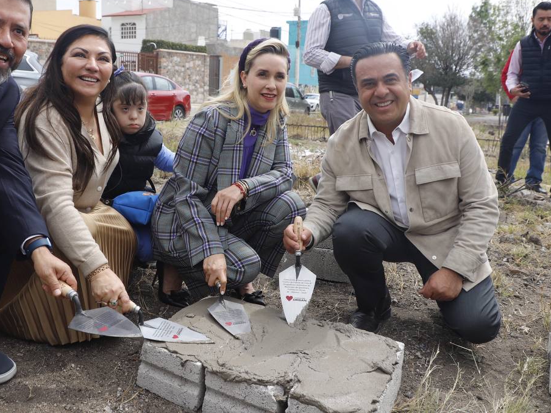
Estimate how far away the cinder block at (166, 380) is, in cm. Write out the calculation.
Endpoints: (140, 363), (205, 391)
Physical size: about 27.0 cm
Size in the image = sqrt((205 - 140)^2 + (391 - 363)^2) = 71 px
Focal length: about 520 px
Distance from the camera = focal length * physical size / size in the image = 520 * 27.0 / 71 = 197.7 cm
